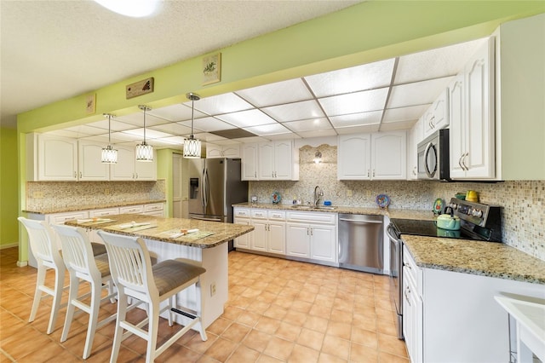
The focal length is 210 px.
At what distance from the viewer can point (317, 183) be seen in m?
4.01

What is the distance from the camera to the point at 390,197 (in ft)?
11.5

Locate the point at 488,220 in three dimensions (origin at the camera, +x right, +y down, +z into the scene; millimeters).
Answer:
(1602, 288, 1588)

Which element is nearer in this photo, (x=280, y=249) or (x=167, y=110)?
(x=167, y=110)

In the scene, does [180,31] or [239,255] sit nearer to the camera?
[180,31]

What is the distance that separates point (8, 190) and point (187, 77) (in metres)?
5.07

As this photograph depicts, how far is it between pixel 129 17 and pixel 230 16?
63 cm

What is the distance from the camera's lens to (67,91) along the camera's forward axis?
8.04 ft

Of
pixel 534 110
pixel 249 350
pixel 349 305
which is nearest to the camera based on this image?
pixel 534 110

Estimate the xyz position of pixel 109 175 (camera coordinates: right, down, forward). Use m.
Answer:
(-3.34, -0.11, 4.38)

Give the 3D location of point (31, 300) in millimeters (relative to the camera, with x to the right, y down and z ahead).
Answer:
(-2695, 1331, 2396)

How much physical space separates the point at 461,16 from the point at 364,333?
2.30m

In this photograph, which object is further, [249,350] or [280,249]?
[280,249]

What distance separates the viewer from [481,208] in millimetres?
1689

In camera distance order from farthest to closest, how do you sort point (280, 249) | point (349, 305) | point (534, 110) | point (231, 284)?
point (280, 249) → point (231, 284) → point (349, 305) → point (534, 110)

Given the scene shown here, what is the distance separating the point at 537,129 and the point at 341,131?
7.66 ft

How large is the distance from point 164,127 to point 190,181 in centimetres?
156

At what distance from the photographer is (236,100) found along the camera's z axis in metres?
2.04

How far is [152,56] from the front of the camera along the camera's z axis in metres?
1.76

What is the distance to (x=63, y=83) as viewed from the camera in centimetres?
224

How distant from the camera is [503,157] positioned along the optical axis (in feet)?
3.53

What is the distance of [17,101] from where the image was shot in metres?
2.79

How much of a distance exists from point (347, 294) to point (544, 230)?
1.81m
